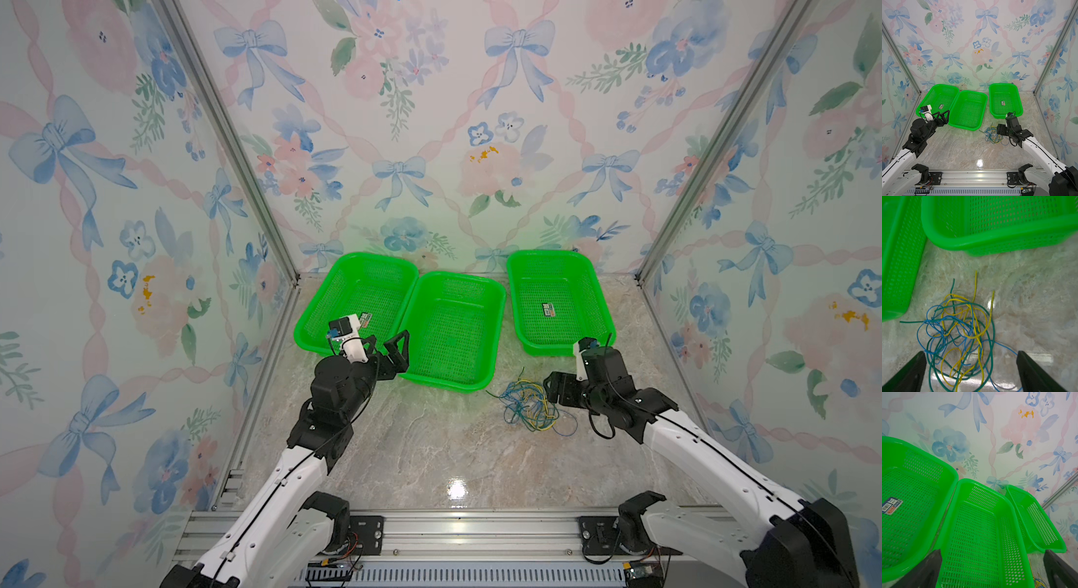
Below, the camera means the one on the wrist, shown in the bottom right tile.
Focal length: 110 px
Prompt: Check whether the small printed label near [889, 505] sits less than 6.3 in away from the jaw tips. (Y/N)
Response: N

